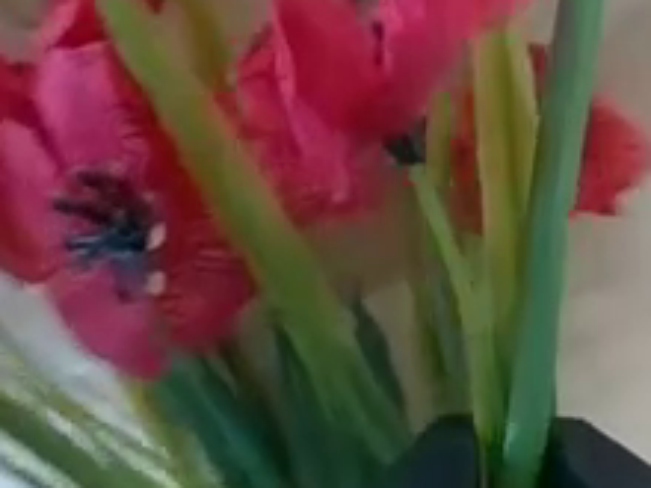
In this image, is the red flowers at pixel (119,146) over 20 cm away from the camera? Return a boolean.
False
depth of point (69,249)
Answer in a sentence.
The distance between the camera and point (69,249) comes out to 12.2 cm.
How far away does point (445,16) sit from the point where this was shot? Tell me briefly.
The image puts point (445,16) at a depth of 10.6 cm.
which one closer to camera, point (226,486) or point (421,465)? Answer in a sentence.
The nearer to the camera, of point (226,486) and point (421,465), is point (421,465).
In three-dimensional space, how far apart are the red flowers at pixel (119,146) and point (510,323)? Answer in a sentence.
The Euclidean distance from the red flowers at pixel (119,146) to point (510,323) measures 5.1 cm.
From where this photo was taken, how far away is point (113,285)? Tell me briefly.
Measured from the camera, point (113,285) is 12.2 cm away.
